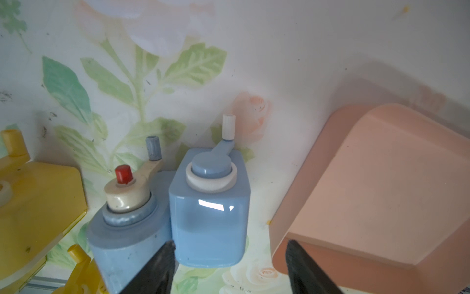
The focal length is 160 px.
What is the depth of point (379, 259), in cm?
24.6
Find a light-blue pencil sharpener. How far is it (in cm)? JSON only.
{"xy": [209, 187], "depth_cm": 10.4}
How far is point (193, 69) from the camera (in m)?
0.14
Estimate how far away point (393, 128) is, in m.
0.17
